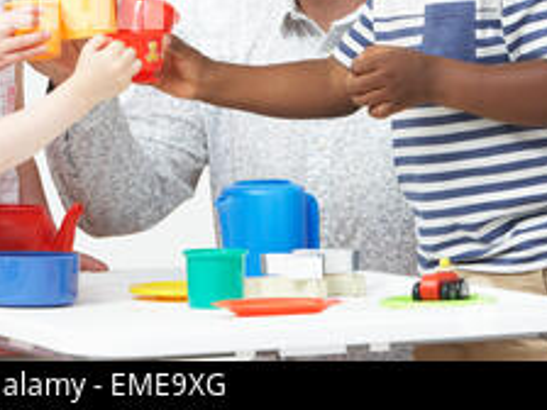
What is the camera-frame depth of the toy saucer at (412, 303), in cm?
195.6
